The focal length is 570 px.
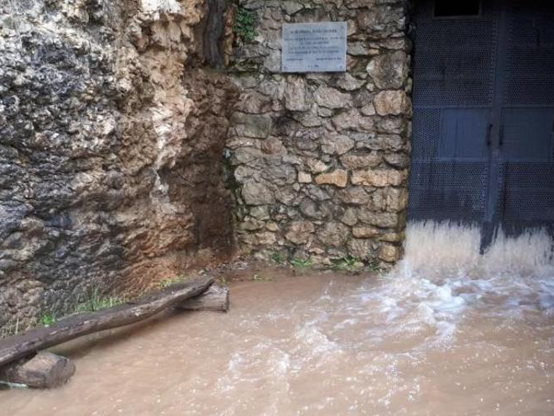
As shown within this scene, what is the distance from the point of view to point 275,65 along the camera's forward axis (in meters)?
4.64

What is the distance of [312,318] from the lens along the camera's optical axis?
3.55 meters

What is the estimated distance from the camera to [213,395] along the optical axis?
2.60m

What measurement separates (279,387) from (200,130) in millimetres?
2323

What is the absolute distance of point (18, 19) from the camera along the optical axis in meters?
2.96

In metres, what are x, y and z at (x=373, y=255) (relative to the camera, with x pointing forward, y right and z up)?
(4.57, 0.79, -0.39)

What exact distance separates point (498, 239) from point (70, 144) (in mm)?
3222

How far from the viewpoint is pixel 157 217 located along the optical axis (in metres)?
3.96

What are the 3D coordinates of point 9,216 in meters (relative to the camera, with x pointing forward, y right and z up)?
(3.00, -1.36, -0.04)

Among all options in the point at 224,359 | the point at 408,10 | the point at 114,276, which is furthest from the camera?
the point at 408,10

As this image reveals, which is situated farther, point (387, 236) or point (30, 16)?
point (387, 236)

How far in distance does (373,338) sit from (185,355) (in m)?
1.04

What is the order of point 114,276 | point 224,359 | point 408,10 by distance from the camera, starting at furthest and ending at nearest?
point 408,10, point 114,276, point 224,359

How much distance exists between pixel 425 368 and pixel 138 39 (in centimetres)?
262

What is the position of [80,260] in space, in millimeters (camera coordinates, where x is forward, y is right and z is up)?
(3392, -1145, -304)

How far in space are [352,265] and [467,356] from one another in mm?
1797

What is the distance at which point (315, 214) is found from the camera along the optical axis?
470 centimetres

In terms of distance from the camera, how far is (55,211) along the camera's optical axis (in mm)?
3231

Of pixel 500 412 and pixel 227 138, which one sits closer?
pixel 500 412

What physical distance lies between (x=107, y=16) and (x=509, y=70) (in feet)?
9.62

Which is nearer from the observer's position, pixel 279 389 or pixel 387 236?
pixel 279 389

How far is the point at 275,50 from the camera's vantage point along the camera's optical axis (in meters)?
4.63

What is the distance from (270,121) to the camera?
472cm
